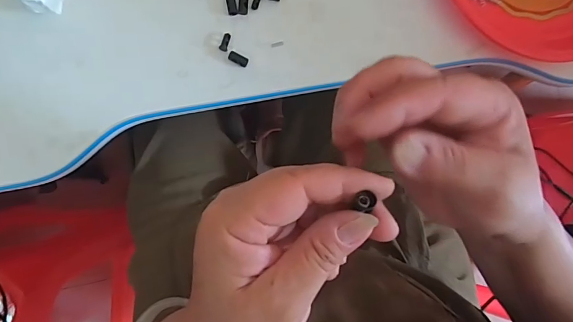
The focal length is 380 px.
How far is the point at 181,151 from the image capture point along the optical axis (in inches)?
18.08

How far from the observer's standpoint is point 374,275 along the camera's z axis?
347 mm

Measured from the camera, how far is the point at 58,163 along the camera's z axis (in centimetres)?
34.6

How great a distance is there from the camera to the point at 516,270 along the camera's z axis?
259 mm

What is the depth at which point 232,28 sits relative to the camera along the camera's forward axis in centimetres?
36.6

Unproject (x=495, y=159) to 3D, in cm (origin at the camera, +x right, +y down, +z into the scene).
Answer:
(9.6, -0.1, 17.6)

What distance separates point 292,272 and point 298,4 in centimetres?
29.4

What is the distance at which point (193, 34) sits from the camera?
1.198 ft

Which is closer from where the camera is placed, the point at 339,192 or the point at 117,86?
the point at 339,192

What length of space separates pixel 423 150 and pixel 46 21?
1.177 feet

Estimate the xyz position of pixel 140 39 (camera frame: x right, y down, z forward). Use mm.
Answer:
(-139, -116, 365)

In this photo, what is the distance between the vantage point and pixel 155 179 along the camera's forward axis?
0.46 m

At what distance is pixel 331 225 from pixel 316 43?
258 mm

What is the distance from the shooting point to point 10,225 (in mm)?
797

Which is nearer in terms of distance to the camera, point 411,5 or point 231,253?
point 231,253

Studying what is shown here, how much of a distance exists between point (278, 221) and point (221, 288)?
3.8 cm

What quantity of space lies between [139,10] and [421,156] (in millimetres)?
312

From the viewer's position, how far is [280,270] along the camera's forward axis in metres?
0.16

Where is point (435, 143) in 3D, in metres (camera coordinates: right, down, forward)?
(0.067, -0.008, 0.172)

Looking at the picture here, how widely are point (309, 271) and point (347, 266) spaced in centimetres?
20.3

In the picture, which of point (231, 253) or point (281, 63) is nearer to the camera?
point (231, 253)
